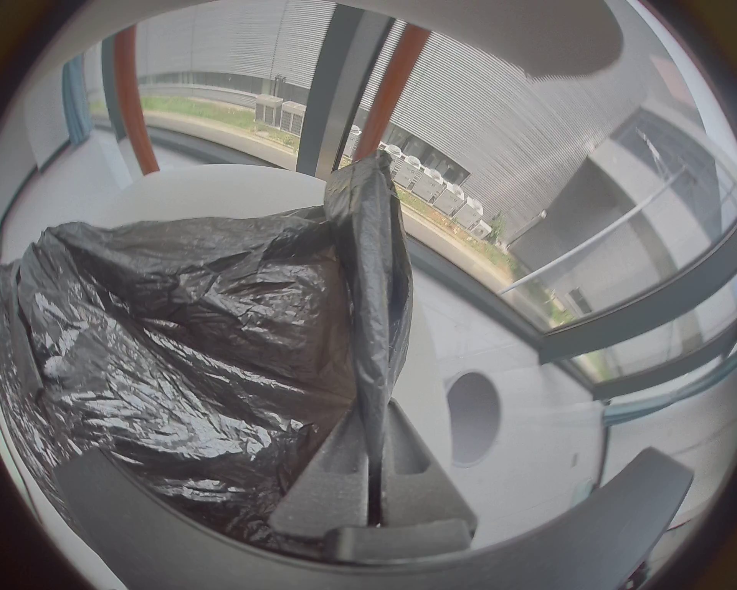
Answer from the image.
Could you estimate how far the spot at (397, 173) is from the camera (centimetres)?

Depth: 56.1 centimeters.

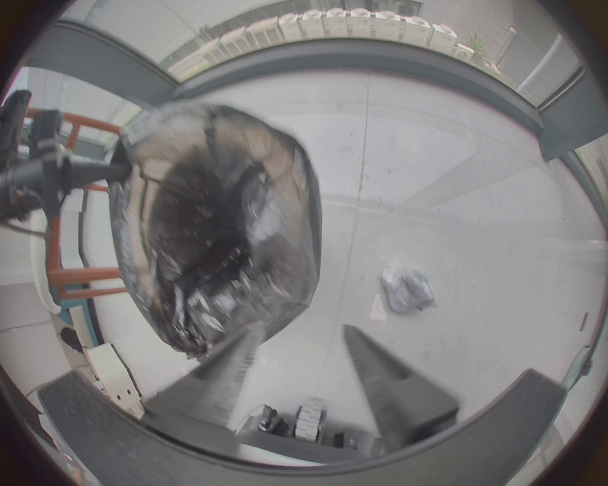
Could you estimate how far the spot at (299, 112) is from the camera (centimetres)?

Depth: 35.8 centimeters.

